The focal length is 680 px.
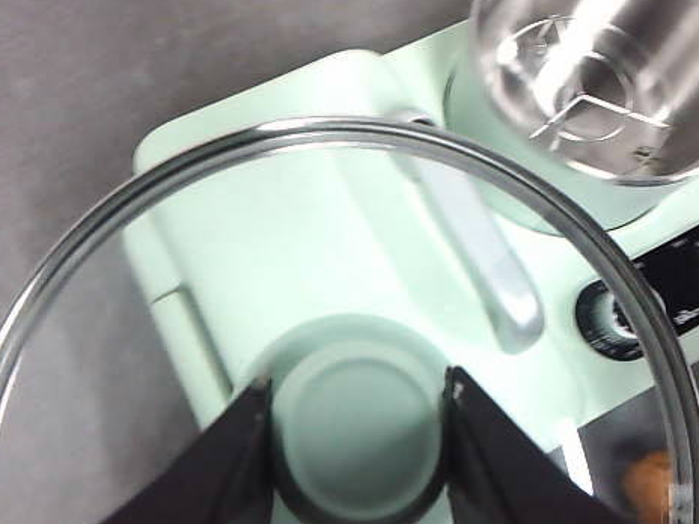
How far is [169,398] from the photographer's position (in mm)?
433

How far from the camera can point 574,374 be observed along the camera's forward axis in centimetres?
36.4

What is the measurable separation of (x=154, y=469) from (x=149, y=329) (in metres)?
0.085

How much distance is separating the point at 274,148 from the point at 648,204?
0.277 metres

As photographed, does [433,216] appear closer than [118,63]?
Yes

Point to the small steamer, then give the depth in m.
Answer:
(616, 50), 0.414 m

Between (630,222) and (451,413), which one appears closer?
(451,413)

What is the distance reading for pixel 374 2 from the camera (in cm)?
52.0

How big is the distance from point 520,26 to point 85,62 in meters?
0.307

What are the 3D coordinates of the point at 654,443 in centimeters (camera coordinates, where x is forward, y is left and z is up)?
(44.0, -19.4, -11.5)

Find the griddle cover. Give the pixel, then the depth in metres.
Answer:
(258,276), 0.367 metres

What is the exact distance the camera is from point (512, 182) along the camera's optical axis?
17.6 centimetres

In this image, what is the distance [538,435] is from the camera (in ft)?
1.159

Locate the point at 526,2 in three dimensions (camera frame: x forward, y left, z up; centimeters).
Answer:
(39.7, -10.4, 15.4)

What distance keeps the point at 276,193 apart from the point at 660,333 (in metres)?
0.253

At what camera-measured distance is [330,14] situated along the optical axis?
0.516 m

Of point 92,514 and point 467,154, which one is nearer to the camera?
point 467,154

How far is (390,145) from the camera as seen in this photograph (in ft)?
0.595

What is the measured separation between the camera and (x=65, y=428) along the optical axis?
0.425m
